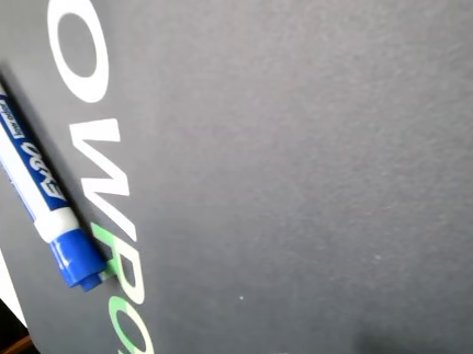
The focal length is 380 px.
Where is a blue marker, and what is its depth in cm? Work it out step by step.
Position in the image: (80, 264)
Edge pixels: (14, 186), (46, 168)
Span in the image = √((46 − 14)² + (186 − 168)²) = 37 px
Physical span ≈ 1.6 cm
Distance from the camera = focal length × physical span / span in the image = 380 × 1.6 / 37 = 16.4 cm
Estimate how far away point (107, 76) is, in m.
0.128
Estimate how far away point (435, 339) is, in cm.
8.1
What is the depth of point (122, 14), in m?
0.111
